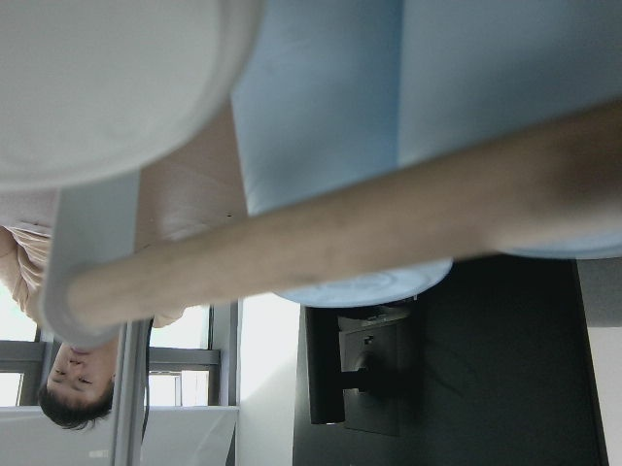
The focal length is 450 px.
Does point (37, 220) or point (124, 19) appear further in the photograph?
point (37, 220)

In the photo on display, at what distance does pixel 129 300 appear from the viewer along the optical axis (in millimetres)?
84

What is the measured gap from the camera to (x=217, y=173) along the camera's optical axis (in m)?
0.418

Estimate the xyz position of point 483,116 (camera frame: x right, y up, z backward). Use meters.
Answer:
(0.049, 0.033, -0.129)

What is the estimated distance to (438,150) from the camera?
0.447 ft

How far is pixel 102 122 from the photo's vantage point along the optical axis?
0.248 feet

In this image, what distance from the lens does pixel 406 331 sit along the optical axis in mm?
506

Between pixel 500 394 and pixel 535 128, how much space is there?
0.385 meters

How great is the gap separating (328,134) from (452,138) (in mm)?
41

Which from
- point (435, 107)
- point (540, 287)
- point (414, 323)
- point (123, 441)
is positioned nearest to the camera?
point (435, 107)

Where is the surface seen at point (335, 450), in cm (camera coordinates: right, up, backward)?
(3.1, -28.9, -59.1)

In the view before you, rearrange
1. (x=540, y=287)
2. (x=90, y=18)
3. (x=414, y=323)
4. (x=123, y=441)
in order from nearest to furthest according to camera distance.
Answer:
(x=90, y=18)
(x=540, y=287)
(x=414, y=323)
(x=123, y=441)

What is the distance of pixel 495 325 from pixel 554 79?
0.324 meters

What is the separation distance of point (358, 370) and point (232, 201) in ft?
0.847

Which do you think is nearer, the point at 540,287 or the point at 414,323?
the point at 540,287

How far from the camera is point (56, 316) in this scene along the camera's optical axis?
0.095 m

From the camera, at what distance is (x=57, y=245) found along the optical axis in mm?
99

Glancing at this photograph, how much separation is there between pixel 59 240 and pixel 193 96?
0.044 meters

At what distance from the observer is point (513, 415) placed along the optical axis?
367mm

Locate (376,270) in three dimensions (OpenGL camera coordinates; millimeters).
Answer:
(9, -5, -61)

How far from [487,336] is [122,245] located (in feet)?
1.215

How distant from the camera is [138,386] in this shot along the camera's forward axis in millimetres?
590

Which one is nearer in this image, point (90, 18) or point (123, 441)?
point (90, 18)
